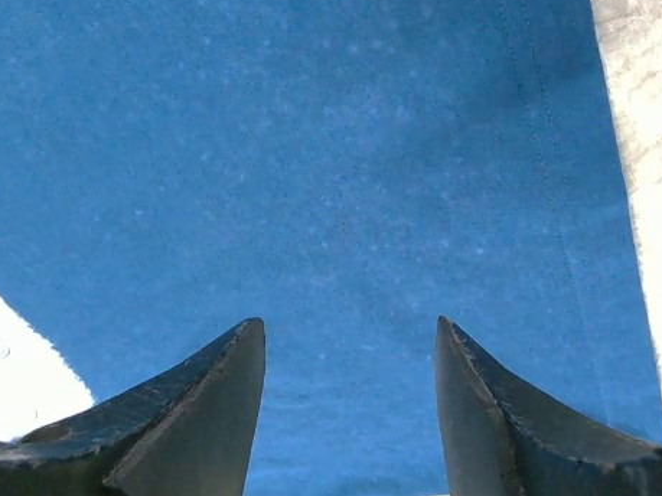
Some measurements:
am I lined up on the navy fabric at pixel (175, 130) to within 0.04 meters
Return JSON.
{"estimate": false}

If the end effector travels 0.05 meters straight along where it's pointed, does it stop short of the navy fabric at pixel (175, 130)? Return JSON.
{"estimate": true}

